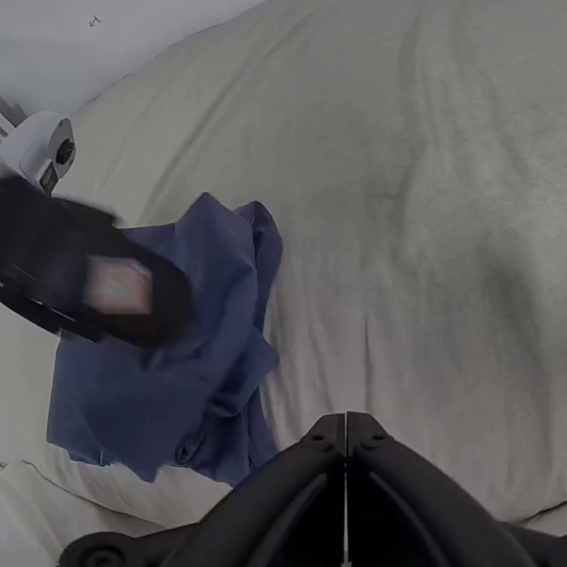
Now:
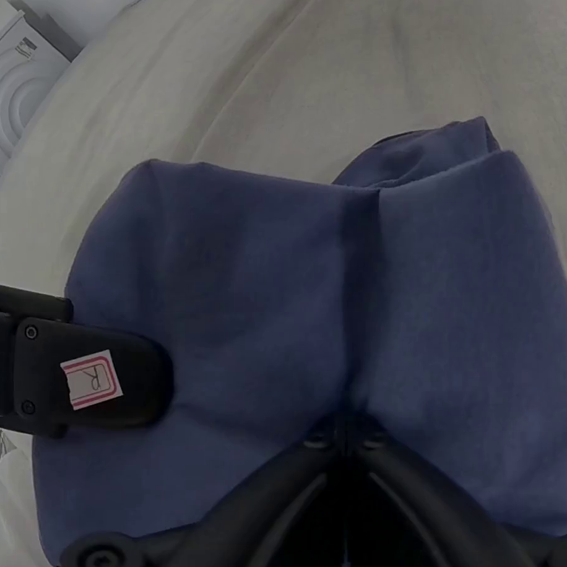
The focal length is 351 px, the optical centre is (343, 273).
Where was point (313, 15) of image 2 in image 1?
[208, 138]
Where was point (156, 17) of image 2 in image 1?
[112, 122]
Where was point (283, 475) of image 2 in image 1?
on the gripper
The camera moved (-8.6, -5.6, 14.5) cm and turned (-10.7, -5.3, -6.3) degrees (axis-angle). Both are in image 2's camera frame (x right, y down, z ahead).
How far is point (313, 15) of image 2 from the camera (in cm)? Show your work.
Same point in image 1: (208, 138)
Lens distortion: too large to triangulate
Depth by eye ≈ 22.8 cm
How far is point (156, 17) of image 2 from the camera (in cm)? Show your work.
Same point in image 1: (112, 122)
Lens distortion: too large to triangulate
Depth by eye ≈ 47.4 cm
